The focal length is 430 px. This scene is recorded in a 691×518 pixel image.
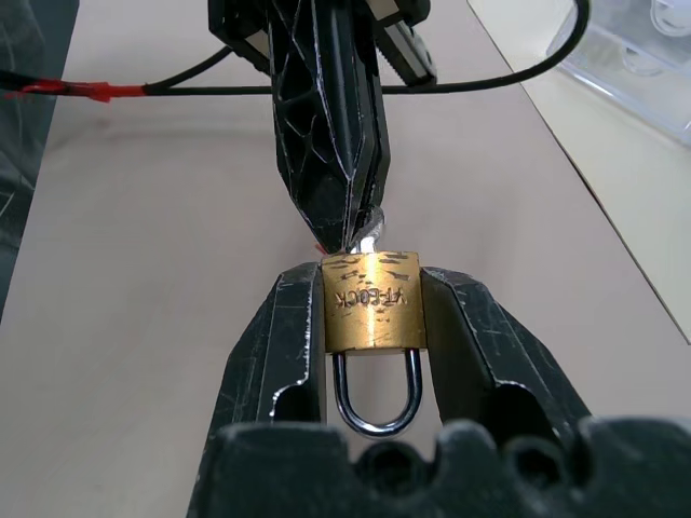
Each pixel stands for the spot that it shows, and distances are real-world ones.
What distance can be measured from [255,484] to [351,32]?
0.361 feet

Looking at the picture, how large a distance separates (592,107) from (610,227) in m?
0.146

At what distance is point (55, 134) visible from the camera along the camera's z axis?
0.882ft

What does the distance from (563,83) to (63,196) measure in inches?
16.99

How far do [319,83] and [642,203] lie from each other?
0.324m

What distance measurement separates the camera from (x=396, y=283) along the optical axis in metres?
0.095

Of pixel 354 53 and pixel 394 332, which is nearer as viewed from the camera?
pixel 394 332

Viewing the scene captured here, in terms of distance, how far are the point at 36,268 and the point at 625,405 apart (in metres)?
0.325

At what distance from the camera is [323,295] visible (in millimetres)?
95

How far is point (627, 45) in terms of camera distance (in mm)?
382

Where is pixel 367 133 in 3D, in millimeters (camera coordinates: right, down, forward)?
(7, -33, 114)

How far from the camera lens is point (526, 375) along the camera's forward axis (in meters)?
0.062

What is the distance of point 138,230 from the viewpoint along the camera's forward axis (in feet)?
0.800

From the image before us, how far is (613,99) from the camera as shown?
1.337 feet

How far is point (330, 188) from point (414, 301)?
37 mm

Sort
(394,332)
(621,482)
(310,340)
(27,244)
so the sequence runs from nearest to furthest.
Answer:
(621,482) < (310,340) < (394,332) < (27,244)

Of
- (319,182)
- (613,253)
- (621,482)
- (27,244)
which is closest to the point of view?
(621,482)

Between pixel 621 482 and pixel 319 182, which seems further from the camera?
pixel 319 182

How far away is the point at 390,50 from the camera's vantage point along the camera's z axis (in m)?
0.144

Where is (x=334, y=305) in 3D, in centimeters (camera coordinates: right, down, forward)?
(-0.2, 1.1, 9.4)

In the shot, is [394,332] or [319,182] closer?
[394,332]

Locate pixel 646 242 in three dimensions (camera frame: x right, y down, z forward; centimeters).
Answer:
(21.9, -1.0, 30.6)

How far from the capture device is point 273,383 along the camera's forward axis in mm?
60
